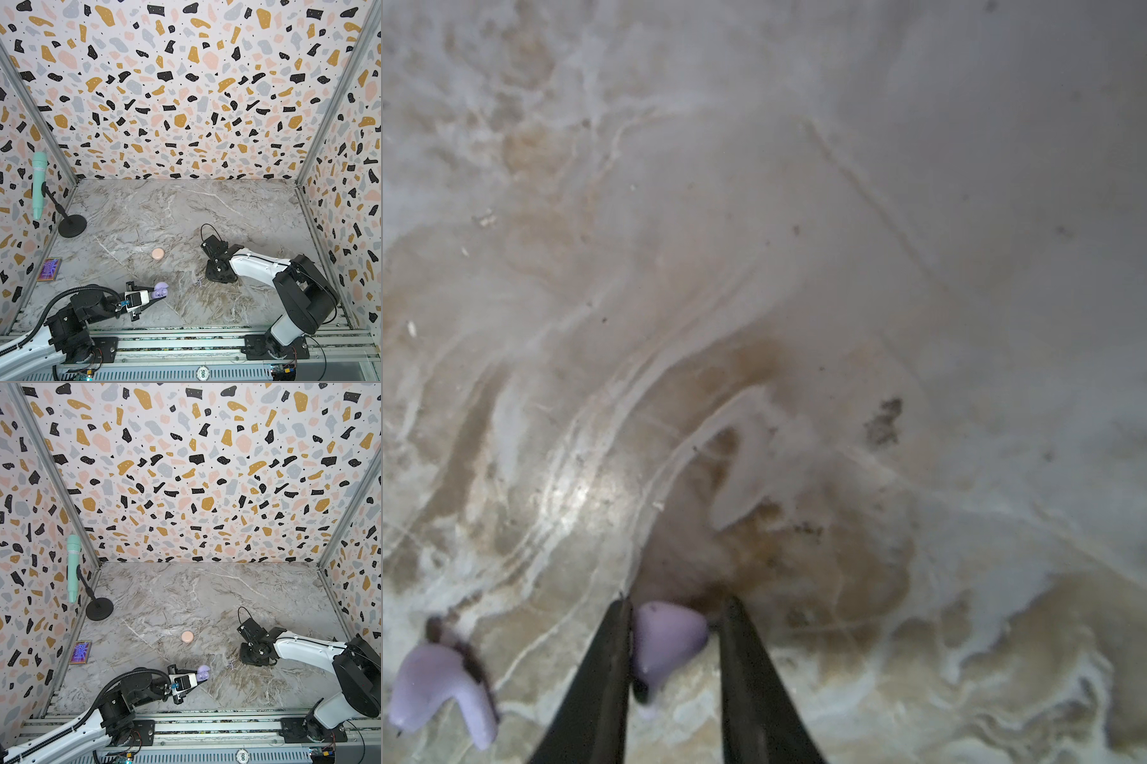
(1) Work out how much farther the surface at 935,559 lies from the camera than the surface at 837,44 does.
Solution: Roughly 1.0 in.
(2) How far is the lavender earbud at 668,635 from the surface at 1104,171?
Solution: Straight line: 4.2 in.
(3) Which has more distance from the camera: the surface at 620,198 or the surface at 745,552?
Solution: The surface at 745,552 is deeper.
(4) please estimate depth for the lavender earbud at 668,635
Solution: It's roughly 3.5 in from the lens.
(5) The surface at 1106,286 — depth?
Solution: Close to 3.2 in.
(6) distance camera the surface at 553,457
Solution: Roughly 3.3 in from the viewpoint.
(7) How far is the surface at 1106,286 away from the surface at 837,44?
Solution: Roughly 2.2 in in a straight line.
